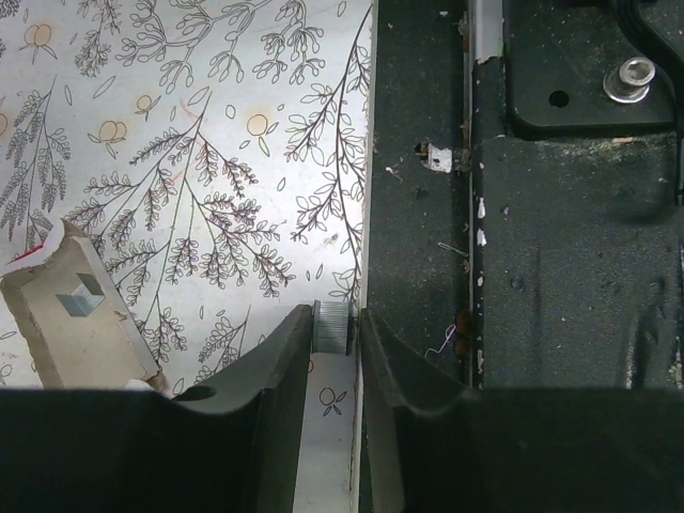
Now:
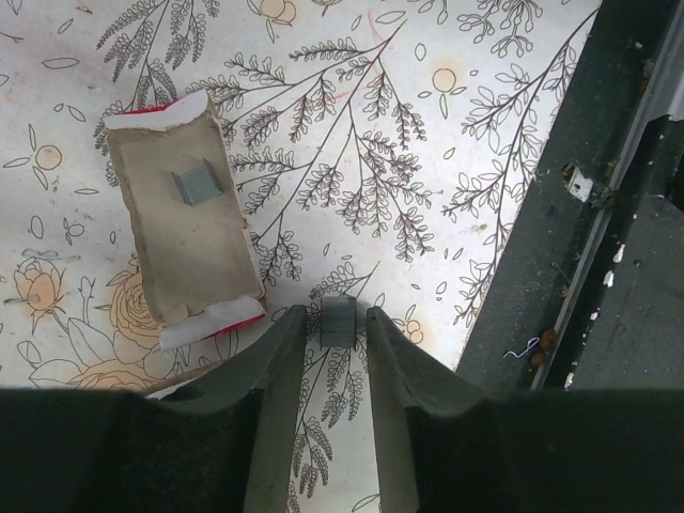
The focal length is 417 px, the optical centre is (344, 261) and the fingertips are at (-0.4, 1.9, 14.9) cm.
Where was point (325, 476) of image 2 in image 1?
out of view
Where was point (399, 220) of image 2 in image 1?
[256, 262]
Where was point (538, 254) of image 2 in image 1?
[421, 241]
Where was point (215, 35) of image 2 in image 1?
[72, 173]
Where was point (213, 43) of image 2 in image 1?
[72, 179]
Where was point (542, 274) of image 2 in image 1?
[433, 258]
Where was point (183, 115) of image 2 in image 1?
[53, 245]
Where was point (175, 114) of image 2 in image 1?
[48, 247]
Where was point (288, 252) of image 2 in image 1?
[170, 327]
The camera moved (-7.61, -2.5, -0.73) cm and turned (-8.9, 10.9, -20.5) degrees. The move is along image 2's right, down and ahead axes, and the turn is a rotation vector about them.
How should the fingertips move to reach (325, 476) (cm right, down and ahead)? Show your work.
Match in image 1: out of view, so can't triangulate
Depth ≈ 15.2 cm
Right of the camera = (x - centre x) × depth / focal length = (325 - 344) × 15.2 / 417 = -0.7 cm
Down from the camera = (y - centre y) × depth / focal length = (476 - 261) × 15.2 / 417 = 7.8 cm
Offset = (right, down, depth) - fingertips = (-0.7, 7.8, 15.2) - (-0.4, 1.9, 14.9) = (-0.3, 5.9, 0.3) cm
Between the fingers? no
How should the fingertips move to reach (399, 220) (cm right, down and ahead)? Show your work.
Match in image 1: (256, 262)
Lens distortion: small
With the camera's turn undone = (256, 262) rotated by (8.9, -10.9, 20.5) degrees = (186, 148)
Shift in x = 186 - 399 = -213 px
Pixels from centre = 186 - 344 = -158 px
Depth = (focal length × move right - pixels from centre × move ahead) / shift = (417 × (-7.61) - (-158) × (-0.73)) / (-213) = (-3173.37 - 115.34) / (-213) = -3288.71 / (-213) = 15.4 cm
Right of the camera = (x - centre x) × depth / focal length = (399 - 344) × 15.4 / 417 = 2.0 cm
Down from the camera = (y - centre y) × depth / focal length = (220 - 261) × 15.4 / 417 = -1.5 cm
Offset = (right, down, depth) - fingertips = (2.0, -1.5, 15.4) - (-0.4, 1.9, 14.9) = (2.4, -3.4, 0.5) cm
Between the fingers? no
